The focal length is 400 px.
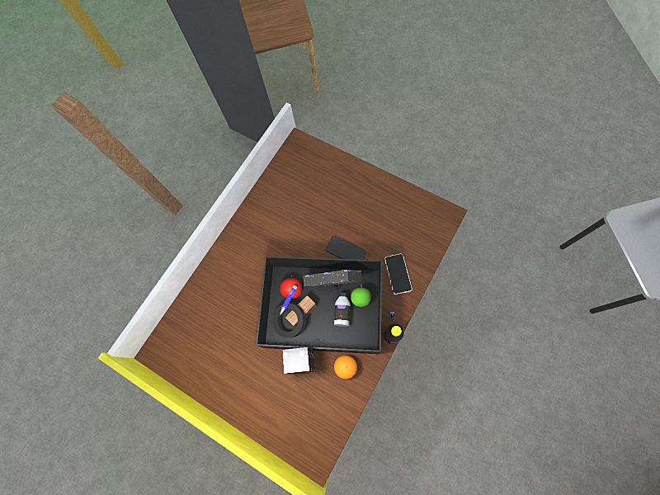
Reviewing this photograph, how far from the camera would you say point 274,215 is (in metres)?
1.557

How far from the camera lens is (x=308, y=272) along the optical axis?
147.4cm

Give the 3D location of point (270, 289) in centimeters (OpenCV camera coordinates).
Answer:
(-21.7, 15.4, 145.1)

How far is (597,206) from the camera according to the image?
7.753 ft

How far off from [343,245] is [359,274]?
17.6 centimetres

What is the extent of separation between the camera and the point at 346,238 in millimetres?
1510

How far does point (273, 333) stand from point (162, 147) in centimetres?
183.1

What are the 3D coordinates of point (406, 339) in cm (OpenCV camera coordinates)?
(41.7, 50.3, 218.9)

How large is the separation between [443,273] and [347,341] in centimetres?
109.2

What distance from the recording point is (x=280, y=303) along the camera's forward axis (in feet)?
4.740

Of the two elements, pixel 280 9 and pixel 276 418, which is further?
pixel 280 9

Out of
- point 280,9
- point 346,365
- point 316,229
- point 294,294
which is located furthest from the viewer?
point 280,9

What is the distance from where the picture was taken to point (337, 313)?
137.3 centimetres

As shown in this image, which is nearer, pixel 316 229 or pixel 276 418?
pixel 276 418

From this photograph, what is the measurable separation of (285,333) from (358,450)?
1054 millimetres

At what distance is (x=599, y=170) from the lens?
2435mm

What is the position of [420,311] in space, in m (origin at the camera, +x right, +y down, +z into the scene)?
(0.504, 0.357, 2.232)

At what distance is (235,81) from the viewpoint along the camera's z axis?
207.5cm

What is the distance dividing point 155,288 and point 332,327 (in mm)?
616

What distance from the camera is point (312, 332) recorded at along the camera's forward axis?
1.405 m

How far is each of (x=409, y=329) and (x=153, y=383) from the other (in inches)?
53.76

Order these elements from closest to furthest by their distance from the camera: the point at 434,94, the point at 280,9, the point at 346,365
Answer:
1. the point at 346,365
2. the point at 280,9
3. the point at 434,94

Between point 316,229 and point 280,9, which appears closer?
point 316,229
